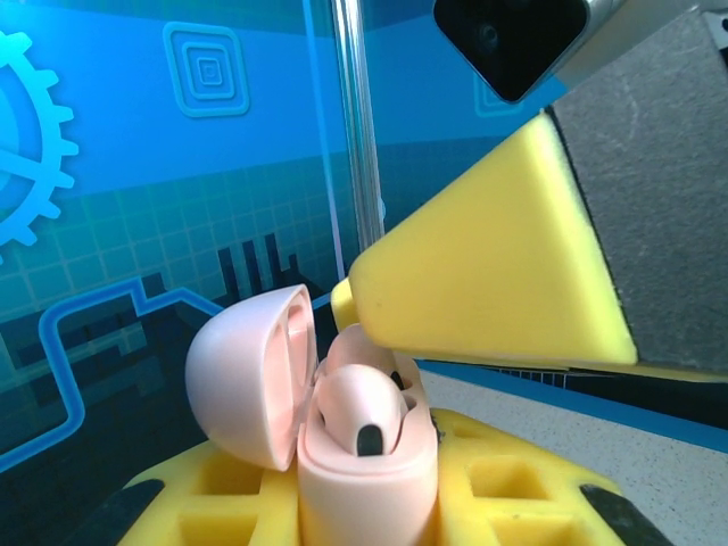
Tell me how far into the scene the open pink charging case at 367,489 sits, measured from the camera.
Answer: The open pink charging case at 367,489 lies at roughly 5.3cm from the camera.
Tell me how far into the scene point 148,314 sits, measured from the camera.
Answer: Point 148,314 lies at roughly 56.5cm from the camera.
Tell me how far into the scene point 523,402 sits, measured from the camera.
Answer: Point 523,402 lies at roughly 69.7cm from the camera.
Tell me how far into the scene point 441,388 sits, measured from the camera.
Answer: Point 441,388 lies at roughly 76.1cm from the camera.
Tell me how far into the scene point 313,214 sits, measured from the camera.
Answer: Point 313,214 lies at roughly 77.1cm from the camera.
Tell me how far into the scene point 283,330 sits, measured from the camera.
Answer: Point 283,330 lies at roughly 6.9cm from the camera.
